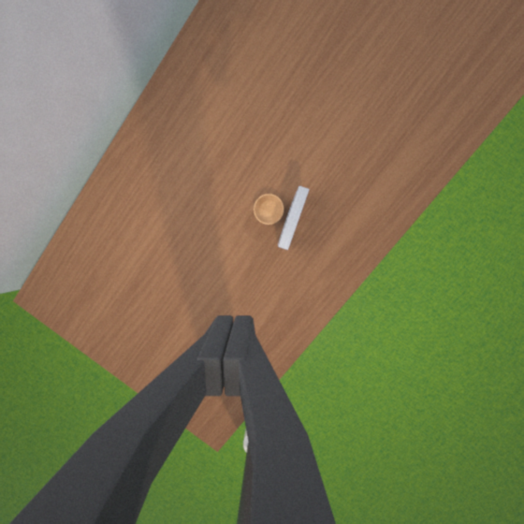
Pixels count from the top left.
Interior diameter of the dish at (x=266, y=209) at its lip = 2.5 inches
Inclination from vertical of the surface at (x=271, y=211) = 89 degrees
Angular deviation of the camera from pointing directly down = 7 degrees
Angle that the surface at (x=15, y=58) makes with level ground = 90 degrees
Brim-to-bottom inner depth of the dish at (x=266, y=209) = 1.0 inches
